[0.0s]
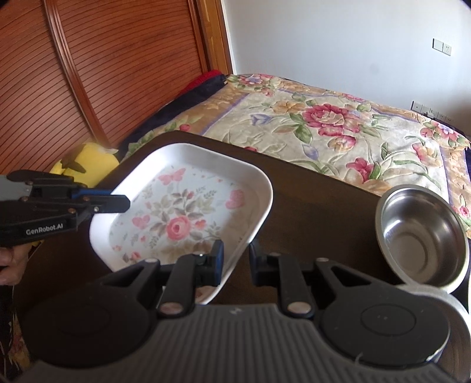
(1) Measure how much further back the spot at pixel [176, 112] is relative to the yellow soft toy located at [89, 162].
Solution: 32.2 centimetres.
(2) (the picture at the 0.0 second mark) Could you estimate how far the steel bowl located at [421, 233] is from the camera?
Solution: 18.8 centimetres.
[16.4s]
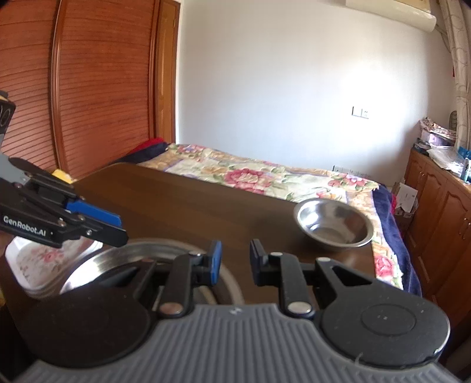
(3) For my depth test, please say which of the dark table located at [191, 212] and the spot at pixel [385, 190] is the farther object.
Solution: The spot at pixel [385, 190].
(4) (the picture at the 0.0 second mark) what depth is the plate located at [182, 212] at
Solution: 17.3 centimetres.
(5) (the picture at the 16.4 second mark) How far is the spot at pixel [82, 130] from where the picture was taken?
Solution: 85.5 centimetres.
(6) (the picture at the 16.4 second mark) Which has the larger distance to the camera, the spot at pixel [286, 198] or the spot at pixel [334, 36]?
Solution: The spot at pixel [334, 36].
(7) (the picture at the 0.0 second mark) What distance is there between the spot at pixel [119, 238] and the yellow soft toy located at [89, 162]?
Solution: 52.4 centimetres.
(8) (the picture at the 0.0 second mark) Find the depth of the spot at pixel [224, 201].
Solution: 17.6 centimetres.
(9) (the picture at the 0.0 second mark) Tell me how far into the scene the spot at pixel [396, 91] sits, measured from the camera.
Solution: 125.4 centimetres.
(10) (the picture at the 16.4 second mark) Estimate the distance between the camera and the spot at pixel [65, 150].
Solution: 78.9 centimetres.
